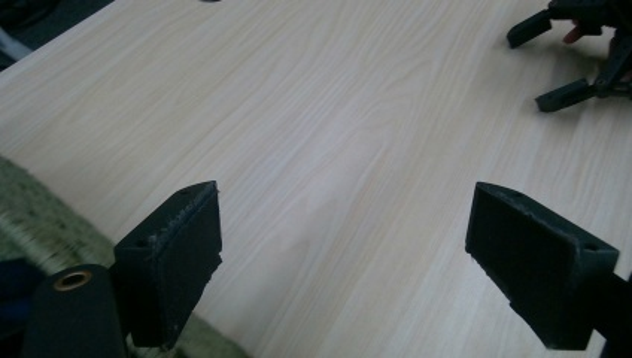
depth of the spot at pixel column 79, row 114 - 31 cm.
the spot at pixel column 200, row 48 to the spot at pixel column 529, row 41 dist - 37 cm.
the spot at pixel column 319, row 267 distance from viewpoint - 24 cm.
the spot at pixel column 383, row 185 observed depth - 28 cm.
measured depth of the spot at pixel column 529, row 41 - 37 cm.
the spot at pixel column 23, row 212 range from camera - 15 cm.
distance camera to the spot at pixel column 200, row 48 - 35 cm.
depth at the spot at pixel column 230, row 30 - 37 cm.
